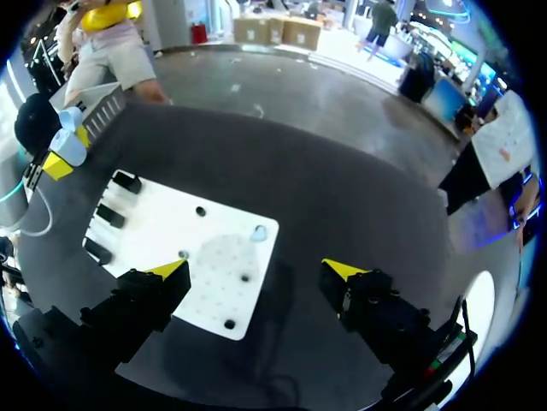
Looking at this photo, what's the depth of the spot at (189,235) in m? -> 0.213 m or so.
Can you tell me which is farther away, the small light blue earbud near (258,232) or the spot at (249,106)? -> It's the spot at (249,106).
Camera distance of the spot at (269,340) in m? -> 0.168 m or so.
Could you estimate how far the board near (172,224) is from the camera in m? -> 0.217 m from the camera.
